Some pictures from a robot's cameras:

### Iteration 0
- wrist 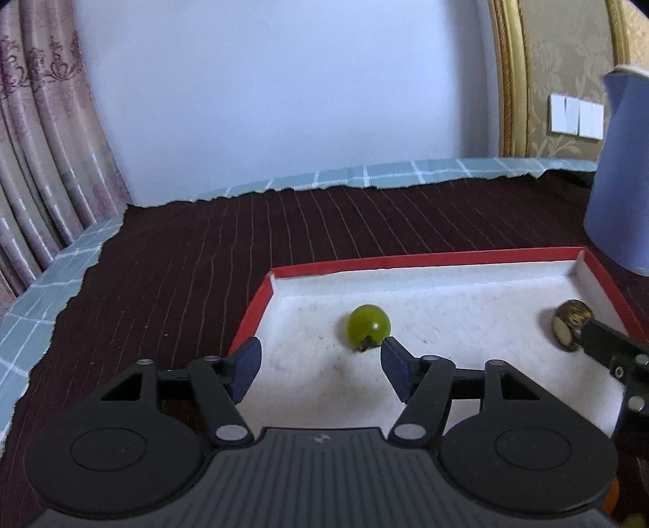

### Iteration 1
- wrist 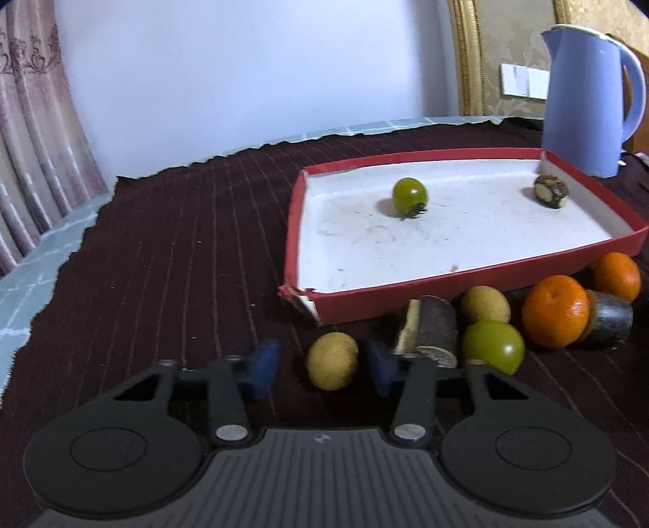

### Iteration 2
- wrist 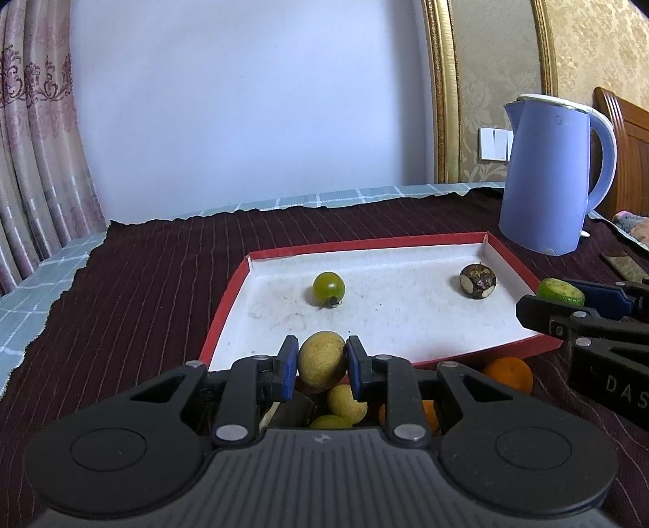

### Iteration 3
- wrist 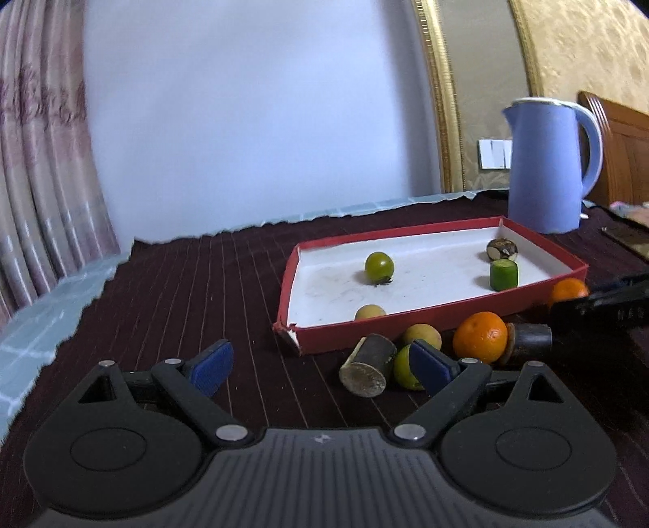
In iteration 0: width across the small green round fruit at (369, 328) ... 3.5 cm
